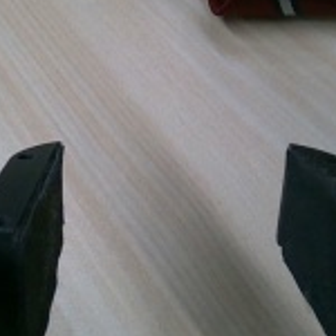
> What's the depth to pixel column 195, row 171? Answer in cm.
15.5
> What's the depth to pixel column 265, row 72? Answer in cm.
16.3
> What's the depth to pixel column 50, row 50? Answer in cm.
17.3
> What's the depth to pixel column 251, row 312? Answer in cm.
14.1
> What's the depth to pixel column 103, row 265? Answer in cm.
14.9
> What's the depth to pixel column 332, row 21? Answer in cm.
16.6
